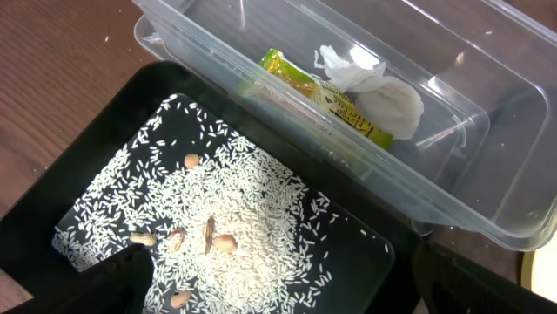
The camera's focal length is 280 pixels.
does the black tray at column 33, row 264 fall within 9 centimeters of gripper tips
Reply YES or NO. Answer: NO
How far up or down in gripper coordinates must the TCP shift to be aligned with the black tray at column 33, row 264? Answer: 9.6 centimeters down
